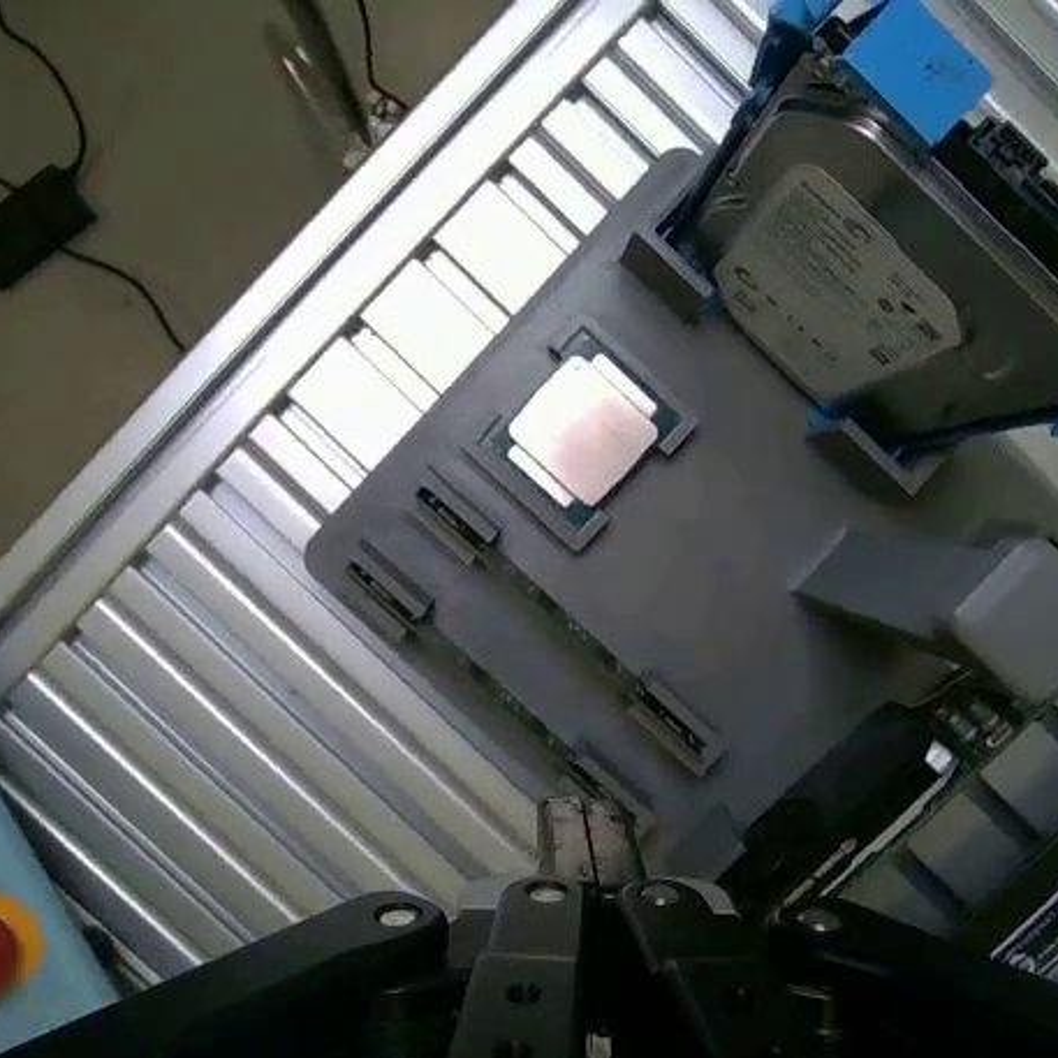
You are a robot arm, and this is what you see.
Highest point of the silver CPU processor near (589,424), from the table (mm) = 23
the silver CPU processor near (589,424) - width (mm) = 49
